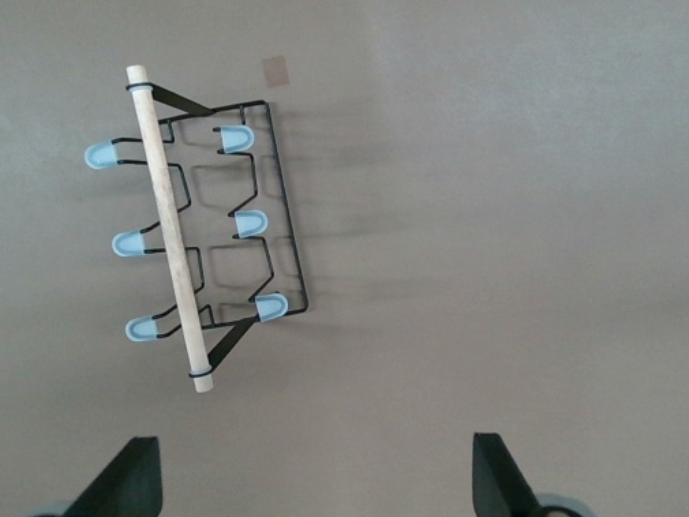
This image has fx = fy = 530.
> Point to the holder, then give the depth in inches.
171,233, 15.8 in
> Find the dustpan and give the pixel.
No dustpan in view, so I can't say.
